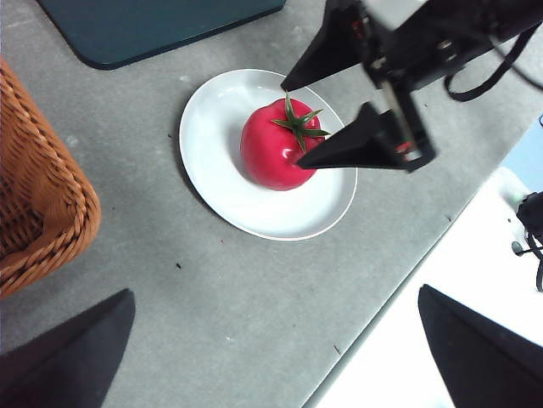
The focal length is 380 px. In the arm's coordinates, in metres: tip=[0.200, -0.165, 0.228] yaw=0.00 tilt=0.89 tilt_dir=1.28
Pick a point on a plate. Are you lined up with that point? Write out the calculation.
Plate: pixel (297, 214)
Where the gripper would land if lowered straight down: (191, 362)
Offset right in the image ~ 0.089 m
Offset up in the image ~ 0.136 m
Image right, in the arm's axes = (cos(yaw), sin(yaw)) = (cos(0.00), sin(0.00)) = (1.000, 0.000)
Image up, in the arm's axes = (-sin(yaw), cos(yaw)) = (0.000, 1.000)
Move = offset right * image right + offset up * image up = 0.089 * (1.000, 0.000) + 0.136 * (0.000, 1.000) = (0.089, 0.136) m
Target = tip + move = (0.200, -0.165) + (0.089, 0.136) = (0.289, -0.029) m
Distance to move = sqrt(0.089**2 + 0.136**2) = 0.163 m
Lined up (within 0.02 m)? 0.163 >= 0.02, so no
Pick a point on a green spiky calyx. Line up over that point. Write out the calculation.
Green spiky calyx: pixel (297, 123)
Where the gripper would land if lowered straight down: (191, 362)
Offset right in the image ~ 0.062 m
Offset up in the image ~ 0.186 m
Image right, in the arm's axes = (cos(yaw), sin(yaw)) = (cos(0.00), sin(0.00)) = (1.000, 0.000)
Image up, in the arm's axes = (-sin(yaw), cos(yaw)) = (0.000, 1.000)
Move = offset right * image right + offset up * image up = 0.062 * (1.000, 0.000) + 0.186 * (0.000, 1.000) = (0.062, 0.186) m
Target = tip + move = (0.200, -0.165) + (0.062, 0.186) = (0.262, 0.021) m
Distance to move = sqrt(0.062**2 + 0.186**2) = 0.196 m
Lined up to begin with (within 0.02 m)? 0.196 >= 0.02, so no
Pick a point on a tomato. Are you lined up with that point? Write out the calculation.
Tomato: pixel (282, 131)
Where the gripper would land if lowered straight down: (191, 362)
Offset right in the image ~ 0.050 m
Offset up in the image ~ 0.181 m
Image right, in the arm's axes = (cos(yaw), sin(yaw)) = (cos(0.00), sin(0.00)) = (1.000, 0.000)
Image up, in the arm's axes = (-sin(yaw), cos(yaw)) = (0.000, 1.000)
Move = offset right * image right + offset up * image up = 0.050 * (1.000, 0.000) + 0.181 * (0.000, 1.000) = (0.050, 0.181) m
Target = tip + move = (0.200, -0.165) + (0.050, 0.181) = (0.250, 0.016) m
Distance to move = sqrt(0.050**2 + 0.181**2) = 0.188 m
Lined up (within 0.02 m)? 0.188 >= 0.02, so no
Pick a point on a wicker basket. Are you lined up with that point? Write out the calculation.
Wicker basket: pixel (49, 204)
Where the gripper would land if lowered straight down: (191, 362)
Offset right in the image ~ -0.112 m
Offset up in the image ~ 0.093 m
Image right, in the arm's axes = (cos(yaw), sin(yaw)) = (cos(0.00), sin(0.00)) = (1.000, 0.000)
Image up, in the arm's axes = (-sin(yaw), cos(yaw)) = (0.000, 1.000)
Move = offset right * image right + offset up * image up = -0.112 * (1.000, 0.000) + 0.093 * (0.000, 1.000) = (-0.112, 0.093) m
Target = tip + move = (0.200, -0.165) + (-0.112, 0.093) = (0.088, -0.072) m
Distance to move = sqrt((-0.112)**2 + 0.093**2) = 0.146 m
Lined up (within 0.02 m)? 0.146 >= 0.02, so no
